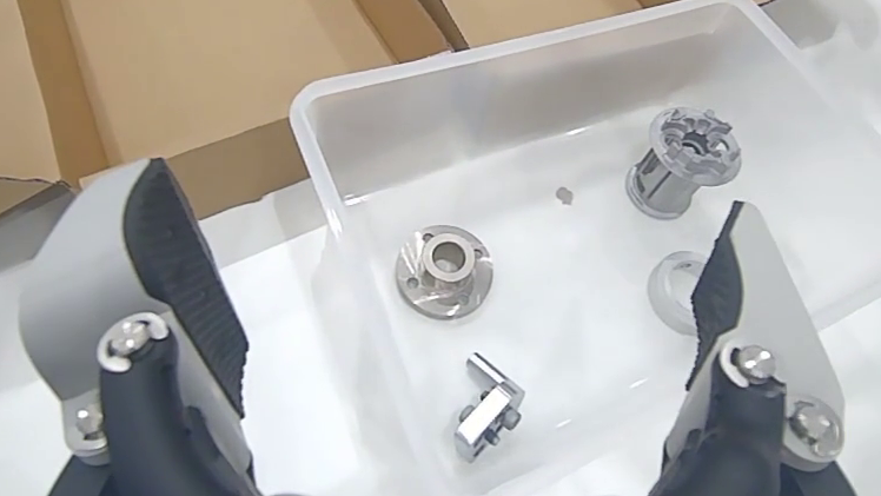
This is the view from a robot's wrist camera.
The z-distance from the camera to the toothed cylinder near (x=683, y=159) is 336 mm.
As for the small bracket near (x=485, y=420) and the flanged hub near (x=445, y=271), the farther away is the flanged hub.
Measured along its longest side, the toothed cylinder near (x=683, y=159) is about 75 mm.
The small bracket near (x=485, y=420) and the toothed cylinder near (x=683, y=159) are 190 mm apart.
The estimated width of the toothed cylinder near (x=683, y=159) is 49 mm.
